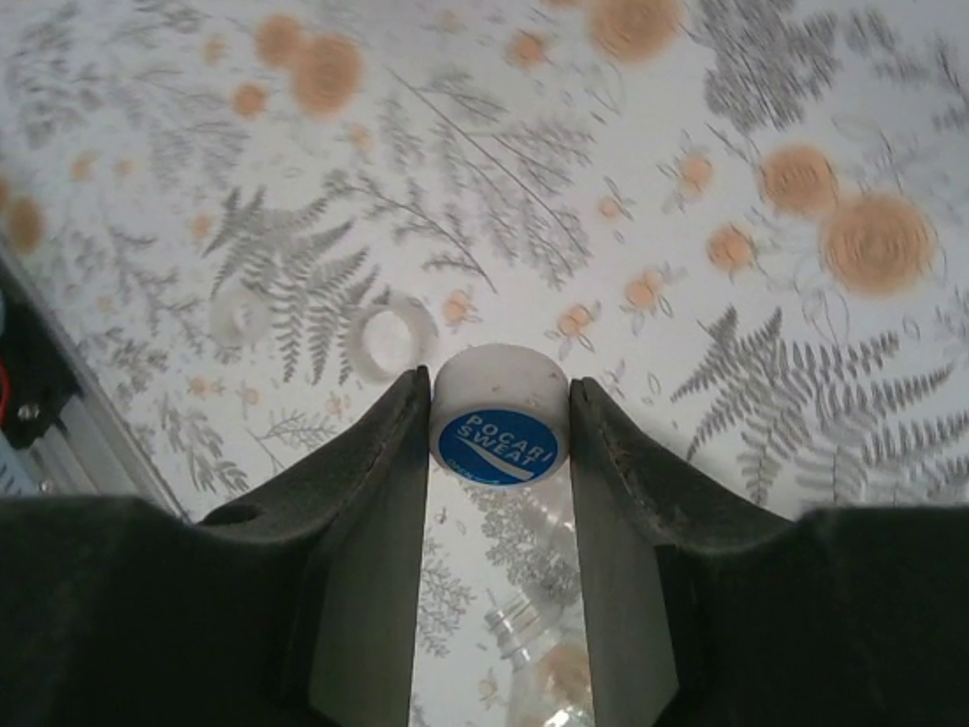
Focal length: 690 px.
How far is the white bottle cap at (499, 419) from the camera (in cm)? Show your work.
Physical size: about 2.9 cm
Opposite edges: (499, 345), (499, 484)
Apparent size = 484 - 345 = 139 px
Depth = focal length * physical size / apparent size = 690 * 2.9 / 139 = 14.4 cm
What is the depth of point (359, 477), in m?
0.089
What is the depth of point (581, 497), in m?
0.130
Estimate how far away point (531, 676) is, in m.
0.334
